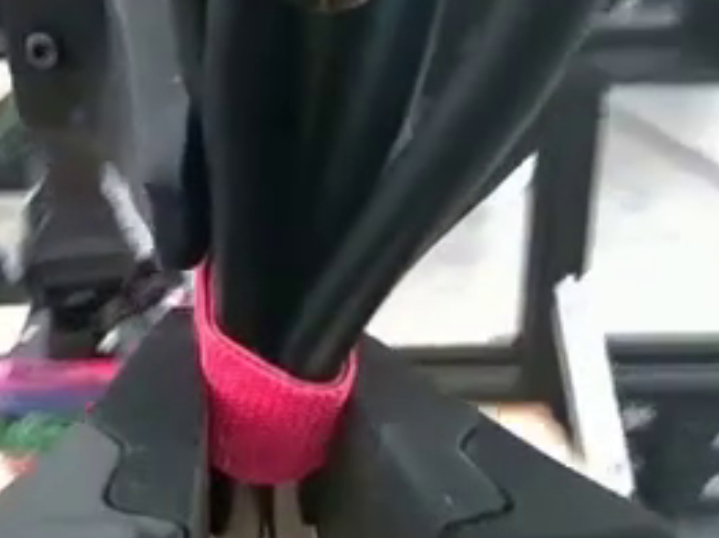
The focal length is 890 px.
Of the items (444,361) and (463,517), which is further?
(444,361)

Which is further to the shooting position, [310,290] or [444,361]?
[444,361]

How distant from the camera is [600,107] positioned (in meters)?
0.633

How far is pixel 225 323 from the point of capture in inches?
3.36

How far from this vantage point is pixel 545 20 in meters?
0.066

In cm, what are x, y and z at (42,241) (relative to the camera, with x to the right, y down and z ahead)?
(-23.1, -1.9, 61.8)

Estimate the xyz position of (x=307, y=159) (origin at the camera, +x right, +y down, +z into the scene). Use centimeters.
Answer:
(-0.5, -1.0, 8.0)

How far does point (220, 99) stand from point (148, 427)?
0.095ft

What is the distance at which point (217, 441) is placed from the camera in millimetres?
87

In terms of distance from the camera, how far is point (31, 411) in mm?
575

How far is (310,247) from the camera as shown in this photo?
0.082 meters

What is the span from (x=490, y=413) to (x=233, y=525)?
650 mm

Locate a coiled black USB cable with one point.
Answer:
(392,31)

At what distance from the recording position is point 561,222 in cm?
66.8

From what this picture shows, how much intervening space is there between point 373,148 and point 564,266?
61.9 cm

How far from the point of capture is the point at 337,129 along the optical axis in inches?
3.15

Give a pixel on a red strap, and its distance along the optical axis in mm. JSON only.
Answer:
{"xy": [274, 402], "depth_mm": 85}

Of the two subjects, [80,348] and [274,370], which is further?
[80,348]

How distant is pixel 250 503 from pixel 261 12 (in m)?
0.051
